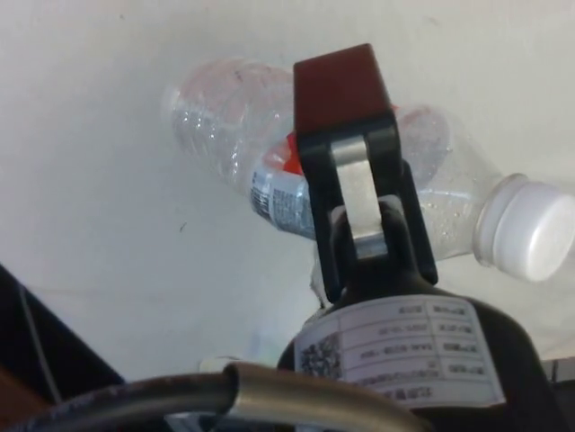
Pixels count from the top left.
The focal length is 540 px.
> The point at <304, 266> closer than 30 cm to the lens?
no
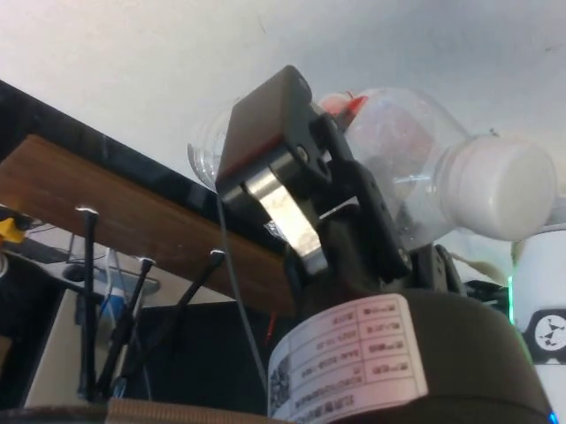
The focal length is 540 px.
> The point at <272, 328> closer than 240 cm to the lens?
yes
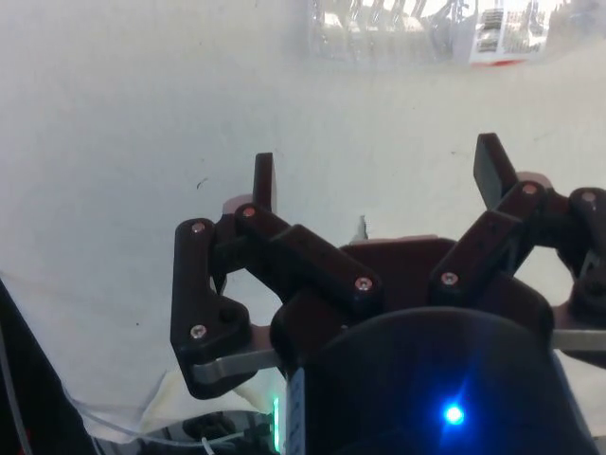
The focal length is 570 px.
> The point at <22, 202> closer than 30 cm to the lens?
no
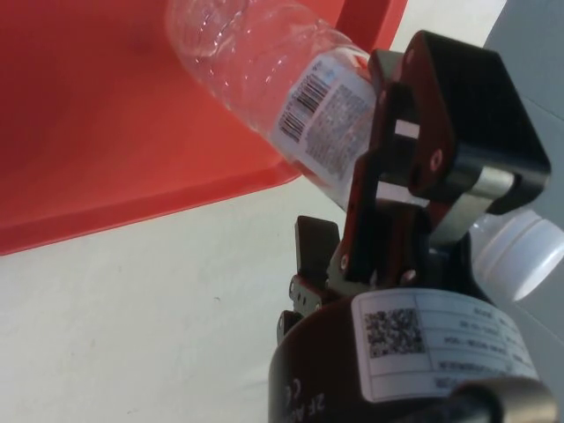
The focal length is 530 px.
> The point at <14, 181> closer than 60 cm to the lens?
yes
